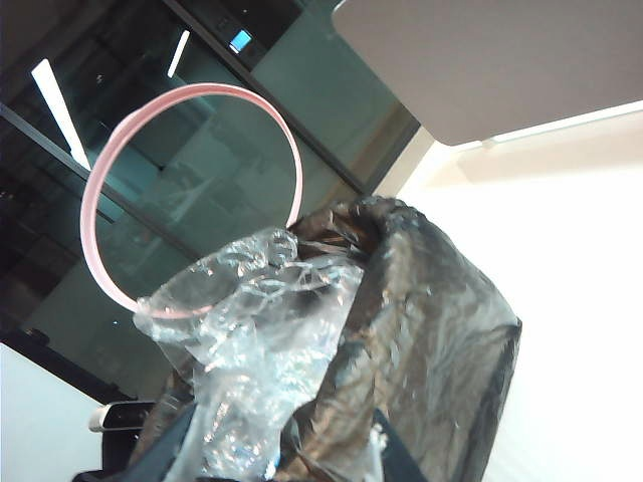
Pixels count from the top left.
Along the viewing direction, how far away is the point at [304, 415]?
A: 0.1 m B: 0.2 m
B: 0.2 m
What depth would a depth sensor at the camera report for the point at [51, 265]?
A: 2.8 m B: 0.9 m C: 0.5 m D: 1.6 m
A: 2.8 m
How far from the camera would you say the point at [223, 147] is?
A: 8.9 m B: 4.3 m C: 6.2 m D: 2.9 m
D: 2.9 m
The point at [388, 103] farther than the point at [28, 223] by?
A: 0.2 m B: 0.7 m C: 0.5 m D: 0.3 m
C: 0.5 m
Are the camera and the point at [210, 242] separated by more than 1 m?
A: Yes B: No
A: Yes
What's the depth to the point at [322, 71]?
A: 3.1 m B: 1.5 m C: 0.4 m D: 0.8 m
A: 3.1 m
